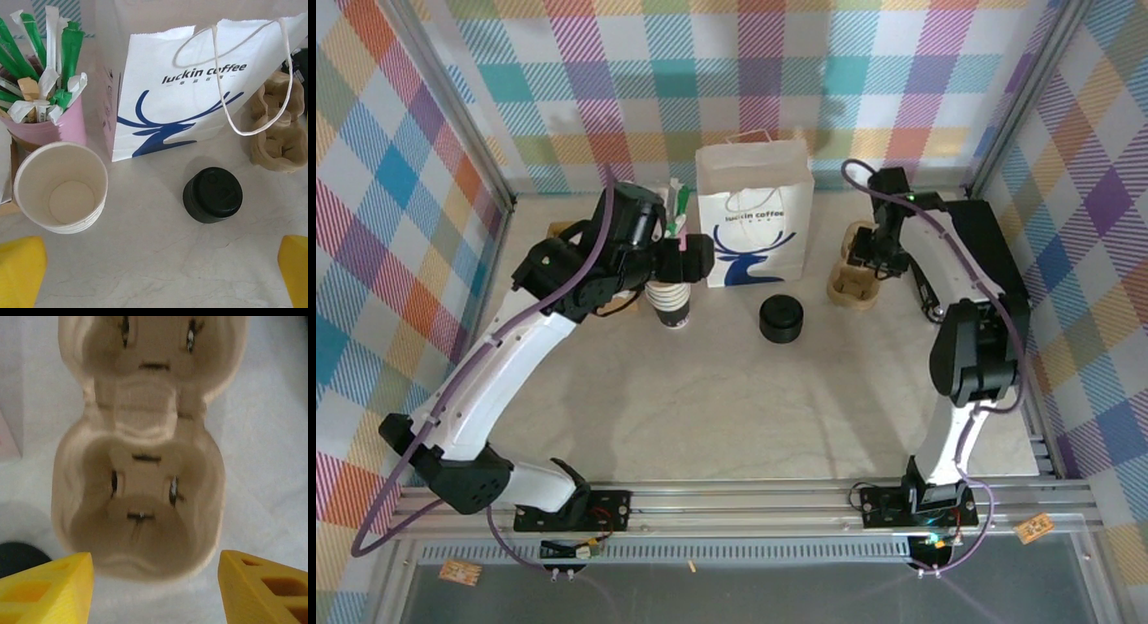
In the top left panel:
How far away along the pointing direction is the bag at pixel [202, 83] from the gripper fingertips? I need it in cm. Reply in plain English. The axial distance from the jaws to the bag at pixel [202, 83] is 24.1 centimeters.
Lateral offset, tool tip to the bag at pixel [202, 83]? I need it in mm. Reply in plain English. To be in line with the bag at pixel [202, 83], the fingertips should slide 51 millimeters right.
